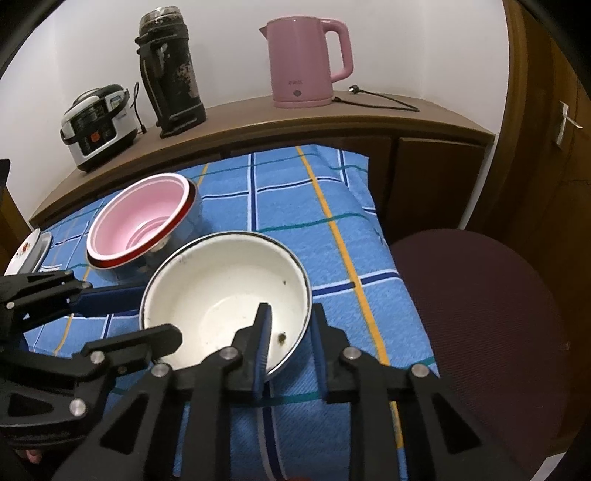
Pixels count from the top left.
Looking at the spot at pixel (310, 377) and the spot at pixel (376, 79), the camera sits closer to the spot at pixel (310, 377).
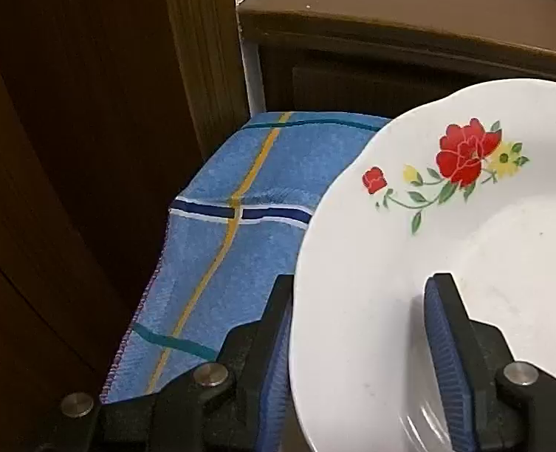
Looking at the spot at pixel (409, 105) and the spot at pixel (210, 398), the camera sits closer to the spot at pixel (210, 398).
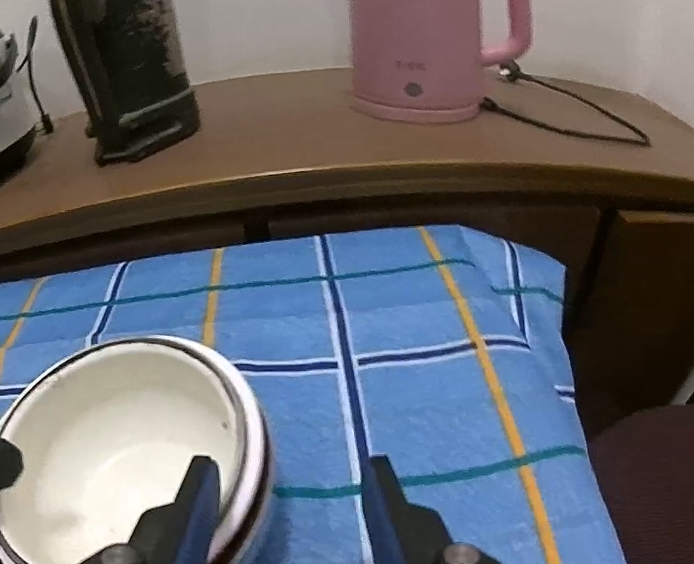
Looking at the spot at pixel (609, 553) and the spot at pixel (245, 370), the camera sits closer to the spot at pixel (609, 553).
